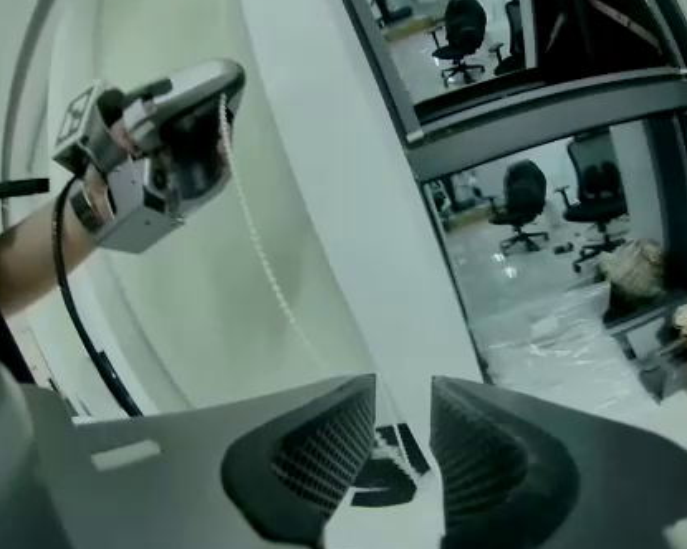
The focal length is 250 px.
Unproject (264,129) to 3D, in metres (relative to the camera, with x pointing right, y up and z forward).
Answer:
(-0.155, 0.257, 0.421)

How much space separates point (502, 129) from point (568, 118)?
14.3 cm

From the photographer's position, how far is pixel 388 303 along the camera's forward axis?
240mm

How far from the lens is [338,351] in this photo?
0.514 m

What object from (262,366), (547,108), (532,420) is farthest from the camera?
(262,366)

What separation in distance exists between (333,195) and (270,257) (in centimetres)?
29.3

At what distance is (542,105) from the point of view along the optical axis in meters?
0.310

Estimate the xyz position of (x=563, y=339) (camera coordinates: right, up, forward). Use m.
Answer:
(0.494, -0.165, 0.428)

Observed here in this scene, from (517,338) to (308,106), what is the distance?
608 millimetres

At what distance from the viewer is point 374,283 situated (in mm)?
238

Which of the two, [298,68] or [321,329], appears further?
[321,329]

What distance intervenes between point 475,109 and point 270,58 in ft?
1.218

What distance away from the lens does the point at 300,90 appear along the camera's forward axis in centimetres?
20.7

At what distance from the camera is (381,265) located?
230 mm

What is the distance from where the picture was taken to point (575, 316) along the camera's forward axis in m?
0.423

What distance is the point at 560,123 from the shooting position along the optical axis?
30.9cm

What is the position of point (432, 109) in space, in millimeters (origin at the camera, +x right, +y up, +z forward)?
(371, 744, 935)

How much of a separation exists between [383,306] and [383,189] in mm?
112

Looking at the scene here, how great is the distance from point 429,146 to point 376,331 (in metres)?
0.371

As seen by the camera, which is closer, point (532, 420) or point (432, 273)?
point (532, 420)

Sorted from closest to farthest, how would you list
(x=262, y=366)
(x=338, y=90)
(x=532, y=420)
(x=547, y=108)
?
(x=532, y=420), (x=338, y=90), (x=547, y=108), (x=262, y=366)

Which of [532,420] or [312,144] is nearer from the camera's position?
[532,420]

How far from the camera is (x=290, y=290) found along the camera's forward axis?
19.51 inches
